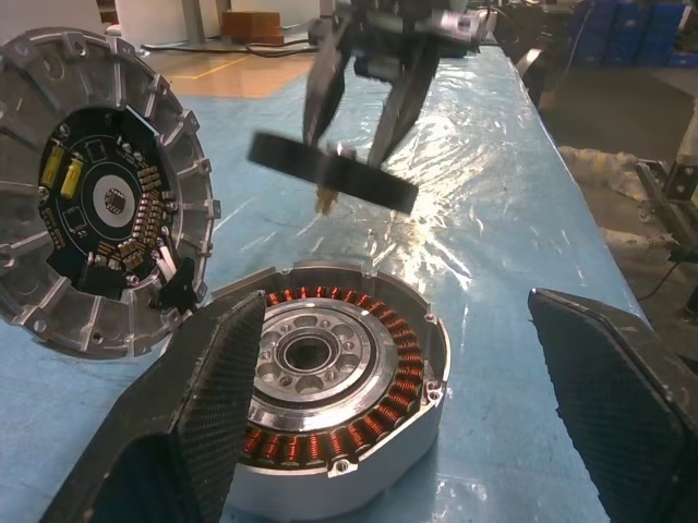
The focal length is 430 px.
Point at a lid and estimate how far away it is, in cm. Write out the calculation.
Location: (110, 209)
Opposite edges: (110, 39), (110, 356)
Size in the image = 356 − 39 = 317 px
True size ≈ 8.8 cm
Distance = focal length × true size ÷ size in the image = 430 × 8.8 ÷ 317 = 11.9 cm
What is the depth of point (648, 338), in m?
0.07
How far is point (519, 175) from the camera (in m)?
0.34
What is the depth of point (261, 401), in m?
0.13
